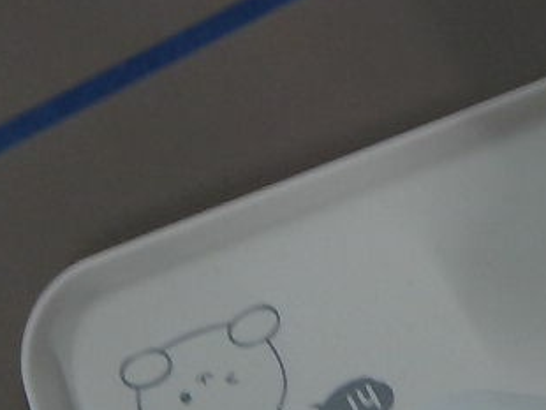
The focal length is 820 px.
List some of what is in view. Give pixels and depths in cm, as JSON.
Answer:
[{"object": "dark oval speech bubble", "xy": [354, 403], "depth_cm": 29.2}]

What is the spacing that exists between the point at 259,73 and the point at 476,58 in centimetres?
8.4

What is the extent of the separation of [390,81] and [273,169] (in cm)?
5.6

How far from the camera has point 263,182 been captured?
12.12 inches

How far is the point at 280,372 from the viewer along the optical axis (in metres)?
0.296

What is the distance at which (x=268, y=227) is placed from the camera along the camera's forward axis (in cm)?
30.3

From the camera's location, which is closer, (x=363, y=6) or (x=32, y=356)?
(x=32, y=356)

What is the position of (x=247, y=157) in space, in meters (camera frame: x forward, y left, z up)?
(0.310, 0.010, 0.018)

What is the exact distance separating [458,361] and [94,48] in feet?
0.594

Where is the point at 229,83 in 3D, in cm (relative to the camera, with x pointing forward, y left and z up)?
(31.4, 1.7, 4.7)

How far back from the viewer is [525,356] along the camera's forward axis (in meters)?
0.290

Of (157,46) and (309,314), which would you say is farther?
(157,46)

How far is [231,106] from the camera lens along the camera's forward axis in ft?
1.026

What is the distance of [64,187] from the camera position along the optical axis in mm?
313

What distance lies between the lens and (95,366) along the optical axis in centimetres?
30.1

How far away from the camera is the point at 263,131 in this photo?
31.1 centimetres
